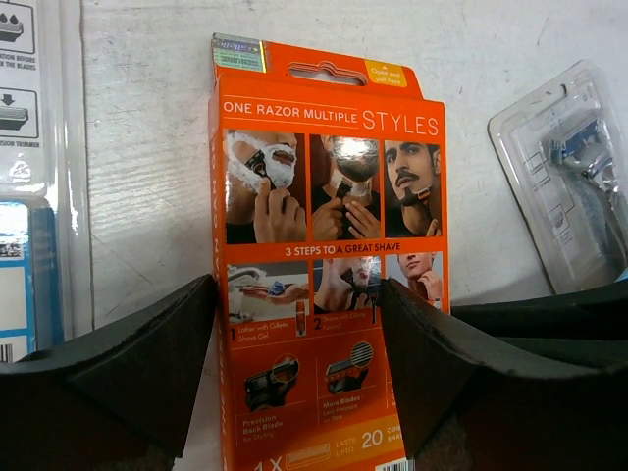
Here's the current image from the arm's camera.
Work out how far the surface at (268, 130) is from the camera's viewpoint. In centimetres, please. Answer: From where the picture was taken, the surface at (268, 130) is about 13.8 centimetres away.
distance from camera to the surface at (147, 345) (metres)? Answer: The z-distance from the camera to the surface at (147, 345) is 0.090 metres.
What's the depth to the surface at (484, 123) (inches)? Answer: Seen from the camera, the surface at (484, 123) lies at a depth of 8.3 inches.
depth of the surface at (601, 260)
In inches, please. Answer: The distance between the lens and the surface at (601, 260) is 9.7 inches.
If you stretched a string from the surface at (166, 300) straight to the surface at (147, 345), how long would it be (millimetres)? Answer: The direct distance between the surface at (166, 300) and the surface at (147, 345) works out to 26 millimetres.
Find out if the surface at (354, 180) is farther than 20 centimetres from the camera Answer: no
